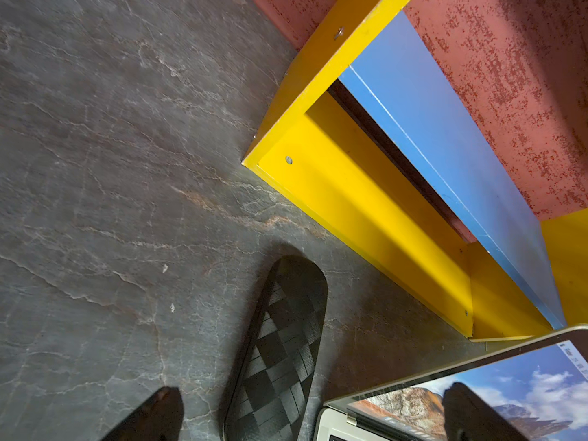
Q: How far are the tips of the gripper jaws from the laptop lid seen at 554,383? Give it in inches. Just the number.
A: 8
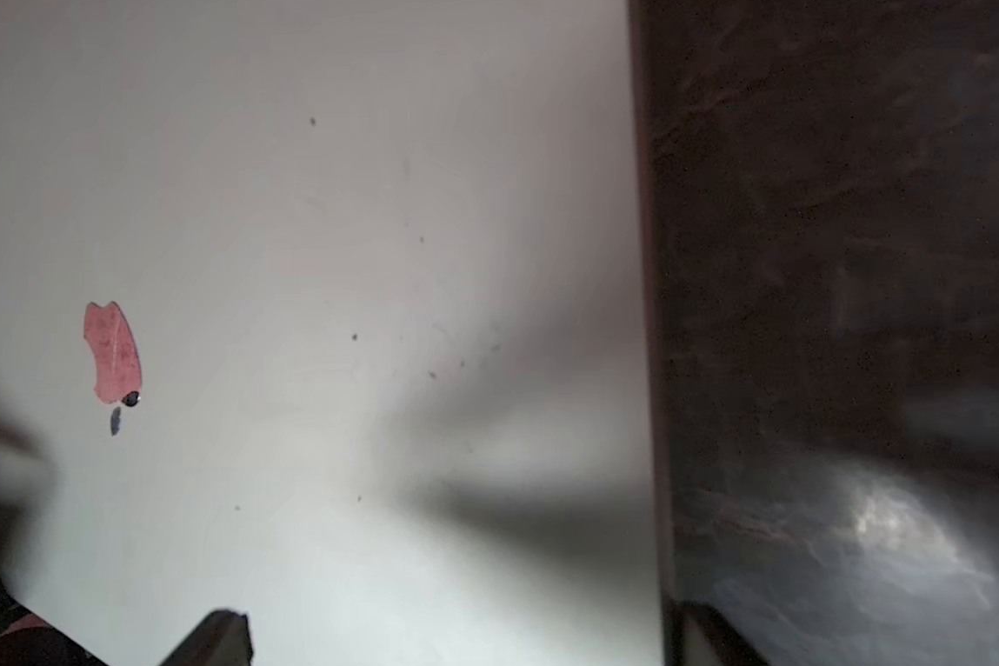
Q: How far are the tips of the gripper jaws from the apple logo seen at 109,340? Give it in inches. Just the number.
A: 5
